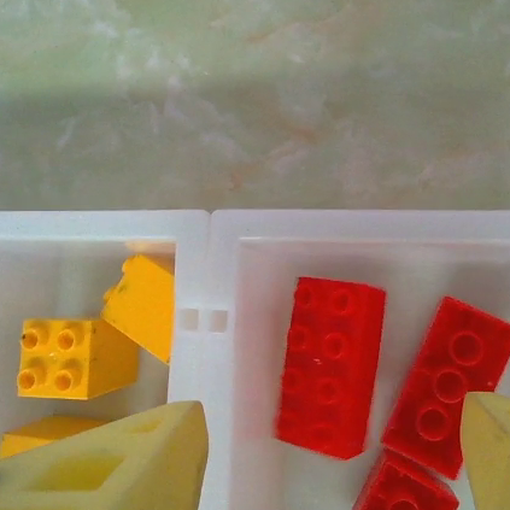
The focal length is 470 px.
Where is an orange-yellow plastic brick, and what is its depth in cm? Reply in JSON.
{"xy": [72, 359], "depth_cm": 19.1}
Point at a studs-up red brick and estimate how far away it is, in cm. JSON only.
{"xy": [333, 345], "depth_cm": 18.2}
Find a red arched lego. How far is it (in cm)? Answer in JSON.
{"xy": [399, 493], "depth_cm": 18.2}
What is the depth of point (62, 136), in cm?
25.2
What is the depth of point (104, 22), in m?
0.26
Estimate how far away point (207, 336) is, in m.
0.15
